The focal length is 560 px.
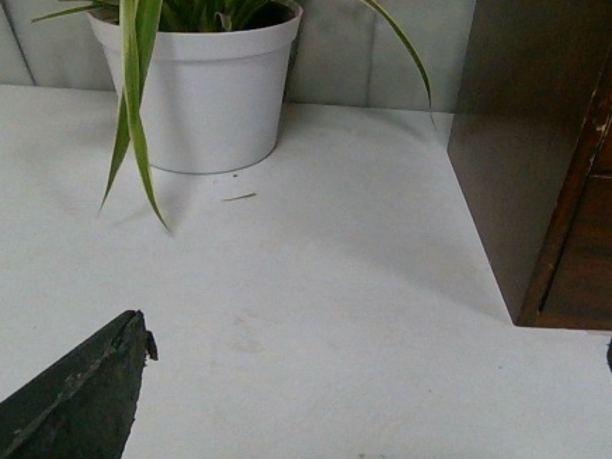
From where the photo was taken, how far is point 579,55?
291mm

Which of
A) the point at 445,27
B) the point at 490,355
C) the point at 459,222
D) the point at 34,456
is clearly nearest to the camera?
the point at 34,456

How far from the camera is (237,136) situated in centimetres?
50.6

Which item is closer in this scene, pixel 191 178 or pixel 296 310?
pixel 296 310

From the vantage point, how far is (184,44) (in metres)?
0.431

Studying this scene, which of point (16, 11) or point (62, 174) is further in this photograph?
point (16, 11)

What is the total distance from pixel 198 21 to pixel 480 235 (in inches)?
11.39

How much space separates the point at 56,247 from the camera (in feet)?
1.361

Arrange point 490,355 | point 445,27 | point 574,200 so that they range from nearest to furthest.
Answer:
point 574,200, point 490,355, point 445,27

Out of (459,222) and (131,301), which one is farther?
(459,222)

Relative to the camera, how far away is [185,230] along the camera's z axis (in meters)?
0.438

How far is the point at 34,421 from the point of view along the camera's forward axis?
70 millimetres

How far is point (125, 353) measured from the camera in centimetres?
9.0

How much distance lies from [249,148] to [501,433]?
333 millimetres

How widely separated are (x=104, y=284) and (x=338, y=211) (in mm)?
194

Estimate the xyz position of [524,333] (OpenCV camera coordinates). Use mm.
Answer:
(139, 66, 352)

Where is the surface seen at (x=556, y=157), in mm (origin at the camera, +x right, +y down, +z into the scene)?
(141, -40, 310)

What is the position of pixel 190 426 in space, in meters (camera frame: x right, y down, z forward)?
(-0.059, 0.101, 0.289)

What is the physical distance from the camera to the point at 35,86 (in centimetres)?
67.2

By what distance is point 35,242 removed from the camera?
41.9 centimetres

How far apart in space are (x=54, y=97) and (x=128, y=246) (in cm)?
31.8

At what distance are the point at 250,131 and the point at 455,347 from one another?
0.274 meters

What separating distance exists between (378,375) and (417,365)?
25mm
